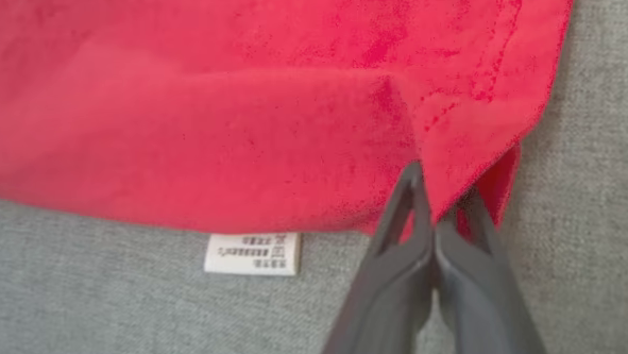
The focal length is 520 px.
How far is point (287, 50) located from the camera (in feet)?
0.48

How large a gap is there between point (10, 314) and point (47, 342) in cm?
1.9

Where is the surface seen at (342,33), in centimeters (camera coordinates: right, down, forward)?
(0.7, -3.8, 13.9)

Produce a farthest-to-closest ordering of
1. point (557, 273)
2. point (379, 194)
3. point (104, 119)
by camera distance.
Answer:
1. point (104, 119)
2. point (379, 194)
3. point (557, 273)

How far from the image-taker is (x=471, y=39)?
4.73 inches

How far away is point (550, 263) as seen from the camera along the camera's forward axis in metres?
0.09

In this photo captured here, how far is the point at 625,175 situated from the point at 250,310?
88 mm

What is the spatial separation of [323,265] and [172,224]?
49 mm

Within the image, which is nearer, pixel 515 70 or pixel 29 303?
pixel 515 70

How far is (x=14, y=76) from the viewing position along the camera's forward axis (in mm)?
200

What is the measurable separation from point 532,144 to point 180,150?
3.69 inches

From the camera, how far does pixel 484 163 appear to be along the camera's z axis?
3.76 inches

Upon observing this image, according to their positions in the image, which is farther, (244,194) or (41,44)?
(41,44)

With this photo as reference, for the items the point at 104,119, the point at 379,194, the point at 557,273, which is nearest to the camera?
the point at 557,273

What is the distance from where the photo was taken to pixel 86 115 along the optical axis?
0.17 meters

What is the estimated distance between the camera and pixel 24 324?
17.1 centimetres

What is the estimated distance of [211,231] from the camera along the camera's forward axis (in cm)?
14.6

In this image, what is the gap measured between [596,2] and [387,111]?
5.4 centimetres

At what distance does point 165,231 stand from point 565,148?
0.11 m

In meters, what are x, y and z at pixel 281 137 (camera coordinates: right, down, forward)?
(-0.008, -0.010, 0.136)

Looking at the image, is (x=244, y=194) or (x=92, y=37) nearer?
(x=244, y=194)

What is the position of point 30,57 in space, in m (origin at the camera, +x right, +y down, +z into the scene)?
(-0.091, -0.040, 0.198)

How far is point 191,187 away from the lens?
151 millimetres
